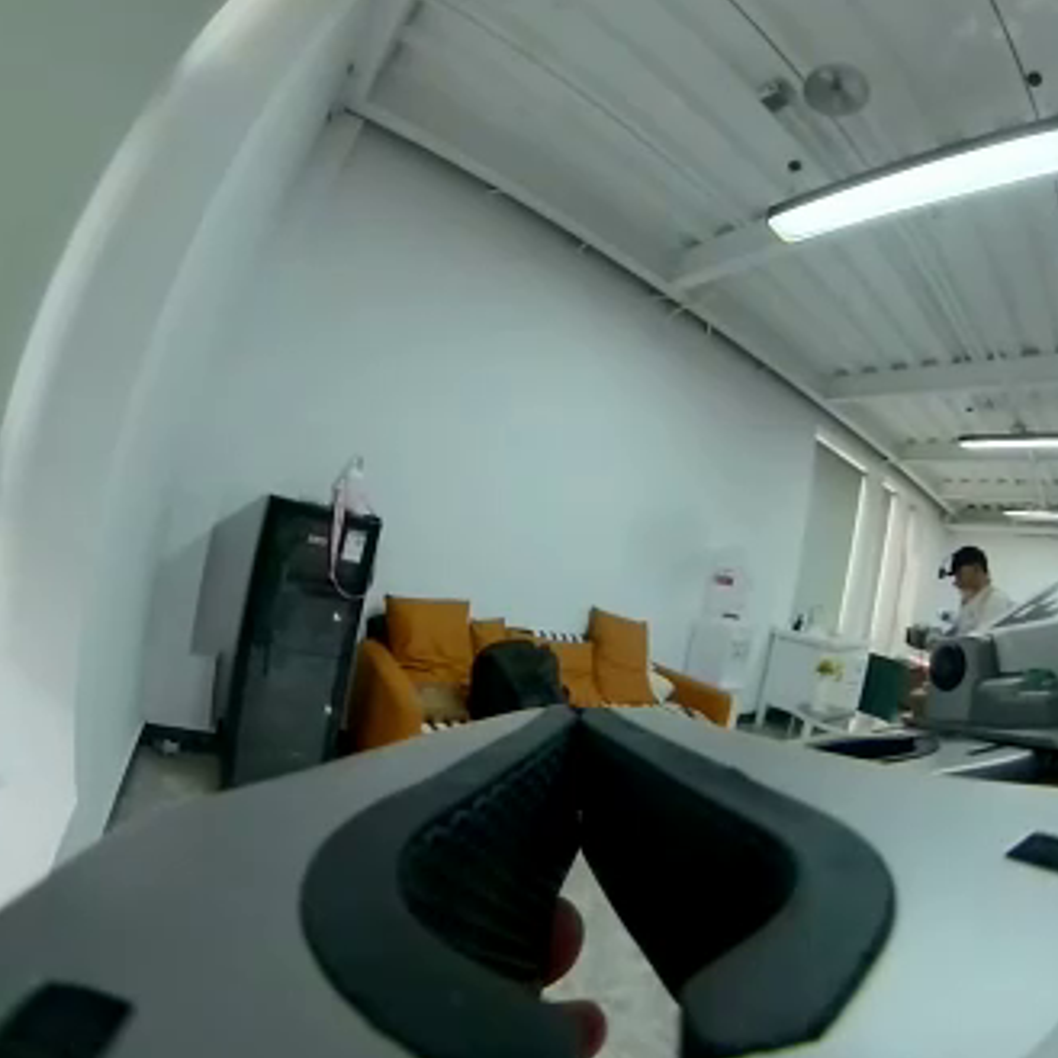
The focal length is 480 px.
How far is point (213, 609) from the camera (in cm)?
146.6
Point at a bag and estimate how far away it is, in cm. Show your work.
Position in the image: (516, 680)
Opposite edges: (470, 682), (562, 667)
Span in pixels = √((562 - 470)² + (682 - 667)²) = 93 px
Real span ≈ 33.2 cm
Distance = focal length × real span / span in pixels = 480 × 33.2 / 93 = 171.4 cm
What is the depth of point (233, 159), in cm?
73.7
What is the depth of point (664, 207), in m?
2.208
